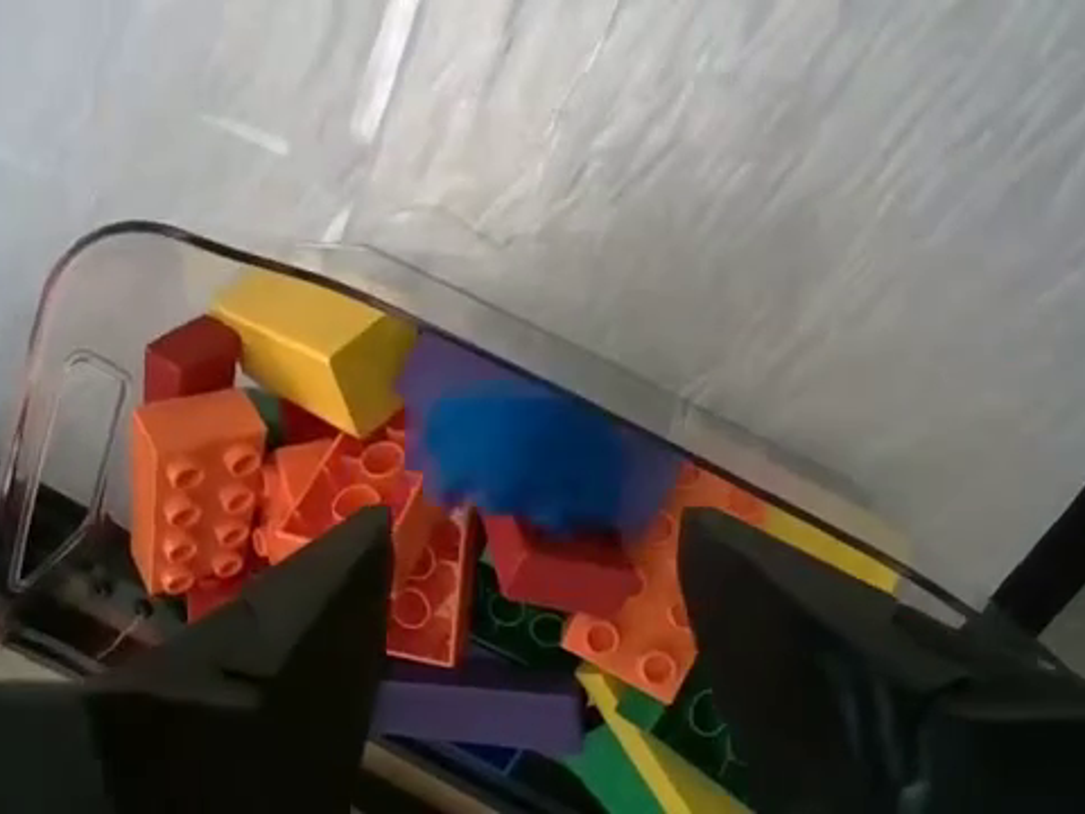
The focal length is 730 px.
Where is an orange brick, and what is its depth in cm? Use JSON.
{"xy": [197, 430], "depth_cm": 20.2}
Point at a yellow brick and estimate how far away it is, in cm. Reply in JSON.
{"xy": [328, 349], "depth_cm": 19.3}
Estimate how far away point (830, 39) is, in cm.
20.6
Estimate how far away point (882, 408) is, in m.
0.231
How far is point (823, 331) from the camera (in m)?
0.229
